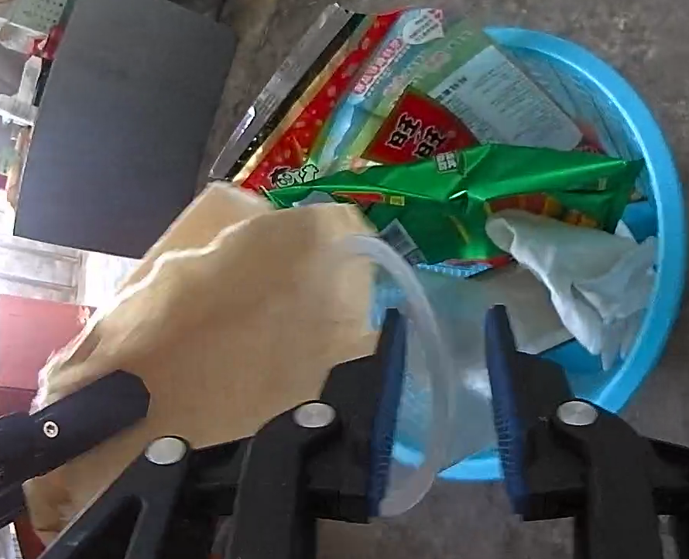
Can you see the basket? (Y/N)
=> Y
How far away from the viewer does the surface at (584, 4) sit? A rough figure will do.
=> 39 cm
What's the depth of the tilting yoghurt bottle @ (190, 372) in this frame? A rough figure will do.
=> I can't tell, because I don't see any tilting yoghurt bottle.
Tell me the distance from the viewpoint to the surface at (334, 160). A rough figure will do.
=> 27 cm
